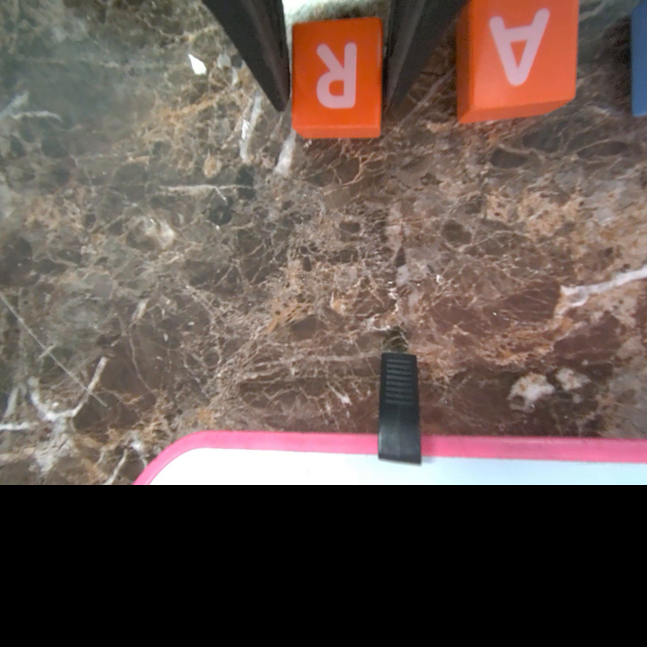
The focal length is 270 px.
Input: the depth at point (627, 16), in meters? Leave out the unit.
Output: 0.082
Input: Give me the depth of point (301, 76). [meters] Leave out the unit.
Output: 0.089
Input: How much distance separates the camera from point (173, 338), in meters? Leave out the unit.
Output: 0.132
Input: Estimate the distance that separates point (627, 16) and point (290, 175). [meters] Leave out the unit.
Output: 0.120
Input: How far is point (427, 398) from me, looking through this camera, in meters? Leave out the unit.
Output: 0.110
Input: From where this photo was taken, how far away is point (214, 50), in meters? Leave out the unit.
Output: 0.111
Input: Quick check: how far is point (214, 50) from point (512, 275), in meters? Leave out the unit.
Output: 0.140
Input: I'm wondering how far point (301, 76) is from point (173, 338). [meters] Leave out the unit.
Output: 0.120
